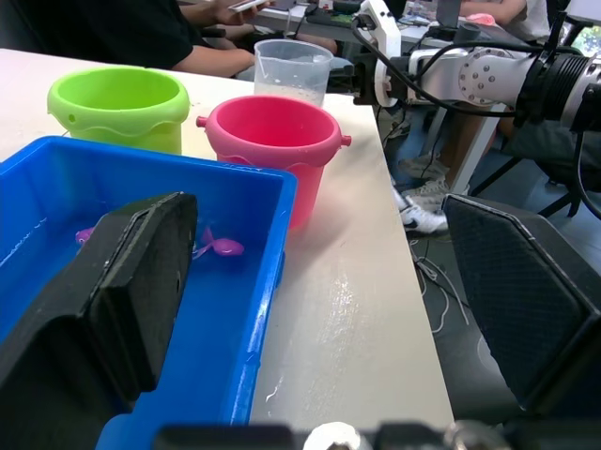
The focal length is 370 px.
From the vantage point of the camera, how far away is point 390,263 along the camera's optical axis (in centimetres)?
32.9

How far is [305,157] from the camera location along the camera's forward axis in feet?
0.916

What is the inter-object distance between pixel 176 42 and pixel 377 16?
641mm

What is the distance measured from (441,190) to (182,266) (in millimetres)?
1471

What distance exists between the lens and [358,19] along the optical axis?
43.6cm

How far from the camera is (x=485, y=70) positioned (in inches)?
14.48

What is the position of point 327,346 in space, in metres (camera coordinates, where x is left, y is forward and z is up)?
(-0.019, 0.254, -0.085)

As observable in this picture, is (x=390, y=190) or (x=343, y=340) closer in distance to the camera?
(x=343, y=340)

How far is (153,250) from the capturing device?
0.067 meters

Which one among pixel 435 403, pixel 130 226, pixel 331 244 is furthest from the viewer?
pixel 331 244

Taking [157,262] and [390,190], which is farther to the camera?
[390,190]

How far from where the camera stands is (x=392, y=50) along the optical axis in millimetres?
424

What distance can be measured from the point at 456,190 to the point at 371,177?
3.396 ft

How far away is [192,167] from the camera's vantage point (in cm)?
26.6

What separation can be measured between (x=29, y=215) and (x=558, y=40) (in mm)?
463

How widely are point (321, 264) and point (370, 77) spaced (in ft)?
0.824

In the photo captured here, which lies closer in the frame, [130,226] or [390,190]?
[130,226]

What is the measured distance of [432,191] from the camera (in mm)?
1450

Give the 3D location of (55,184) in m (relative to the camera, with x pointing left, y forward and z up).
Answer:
(0.184, 0.275, 0.029)

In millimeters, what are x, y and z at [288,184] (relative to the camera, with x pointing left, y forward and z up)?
(8, 258, 27)

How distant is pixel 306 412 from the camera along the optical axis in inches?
8.57

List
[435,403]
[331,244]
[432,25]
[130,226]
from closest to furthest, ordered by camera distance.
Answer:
[130,226], [435,403], [331,244], [432,25]

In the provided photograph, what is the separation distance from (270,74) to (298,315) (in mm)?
275
